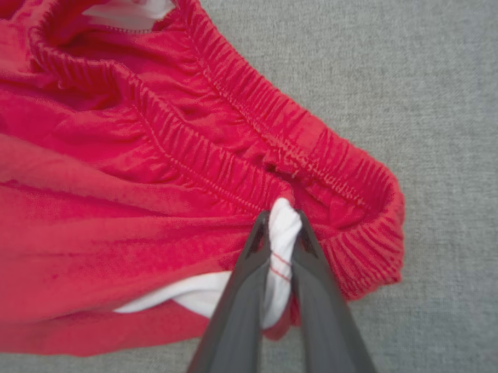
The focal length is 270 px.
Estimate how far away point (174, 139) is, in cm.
10.9
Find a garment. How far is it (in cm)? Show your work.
Position in the image: (116, 144)
Endpoints: (162, 19), (162, 343)
Size in the image = 343 - 19 = 324 px
Physical size ≈ 14.2 cm
Distance from the camera = focal length × physical size / size in the image = 270 × 14.2 / 324 = 11.8 cm
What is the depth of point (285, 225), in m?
0.083
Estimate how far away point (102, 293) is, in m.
0.098
